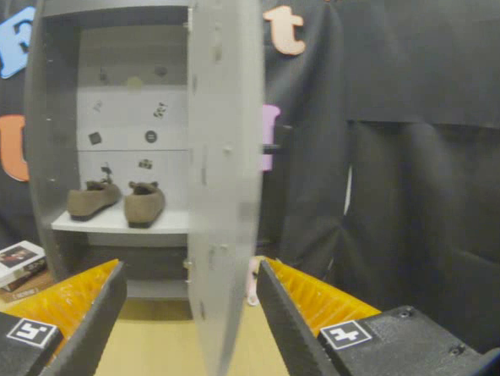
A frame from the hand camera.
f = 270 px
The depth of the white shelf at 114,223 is 56.5 cm.
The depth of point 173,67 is 70.9 cm.
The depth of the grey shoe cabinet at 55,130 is 52.7 cm.
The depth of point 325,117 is 118.2 cm.
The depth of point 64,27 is 46.5 cm.
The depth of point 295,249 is 131.2 cm.
